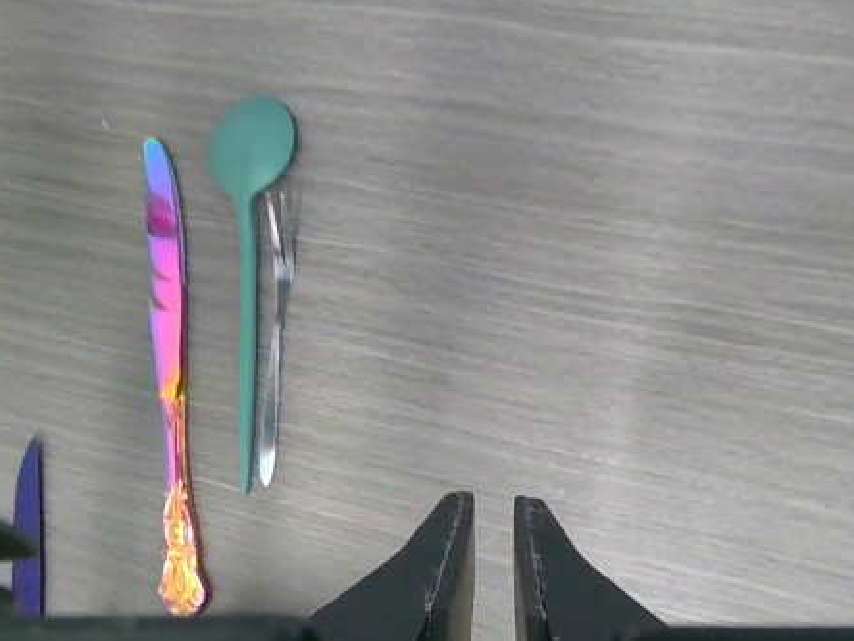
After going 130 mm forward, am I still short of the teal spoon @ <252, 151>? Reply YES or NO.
YES

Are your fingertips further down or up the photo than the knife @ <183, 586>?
In the photo, the fingertips appear further up.

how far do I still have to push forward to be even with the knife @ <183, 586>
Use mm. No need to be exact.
Still 87 mm.

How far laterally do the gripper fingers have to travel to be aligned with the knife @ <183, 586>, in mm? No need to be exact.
Estimate: 152 mm left.

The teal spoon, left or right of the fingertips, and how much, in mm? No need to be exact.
Just about 108 mm left.

